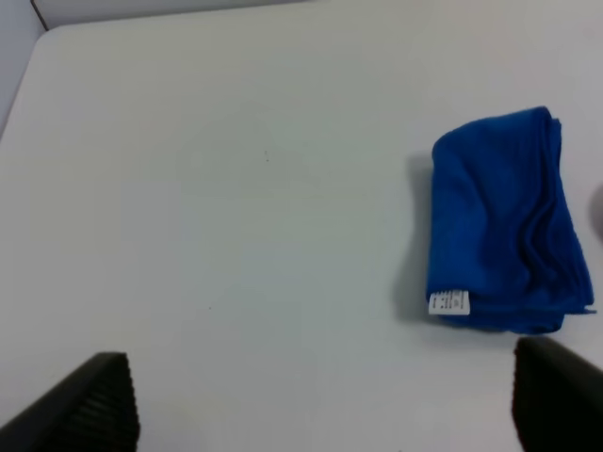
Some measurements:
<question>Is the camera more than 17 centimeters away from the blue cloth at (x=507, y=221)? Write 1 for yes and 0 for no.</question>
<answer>1</answer>
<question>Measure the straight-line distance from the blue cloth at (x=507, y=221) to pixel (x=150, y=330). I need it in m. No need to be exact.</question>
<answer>0.24 meters.</answer>
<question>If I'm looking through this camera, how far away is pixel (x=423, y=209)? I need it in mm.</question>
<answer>418 millimeters.</answer>
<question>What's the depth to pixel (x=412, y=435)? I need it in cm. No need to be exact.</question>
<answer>33 centimeters.</answer>
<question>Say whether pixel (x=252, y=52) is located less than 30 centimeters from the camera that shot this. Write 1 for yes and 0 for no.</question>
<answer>0</answer>
